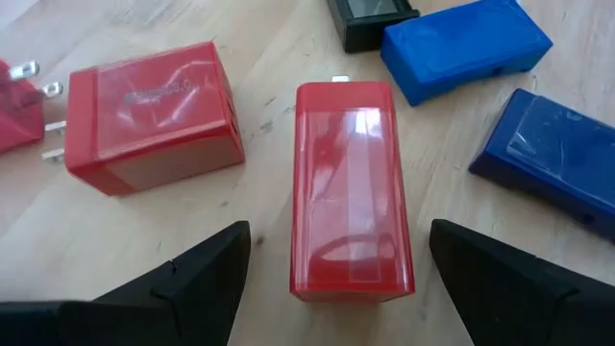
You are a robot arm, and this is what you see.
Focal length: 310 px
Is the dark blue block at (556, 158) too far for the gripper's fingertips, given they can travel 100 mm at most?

Nope

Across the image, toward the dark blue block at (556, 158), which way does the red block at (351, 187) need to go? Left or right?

right

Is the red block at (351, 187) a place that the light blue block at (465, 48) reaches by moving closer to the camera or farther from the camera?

closer

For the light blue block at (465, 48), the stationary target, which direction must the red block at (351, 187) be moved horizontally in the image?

right

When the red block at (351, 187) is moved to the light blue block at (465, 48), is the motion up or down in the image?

up

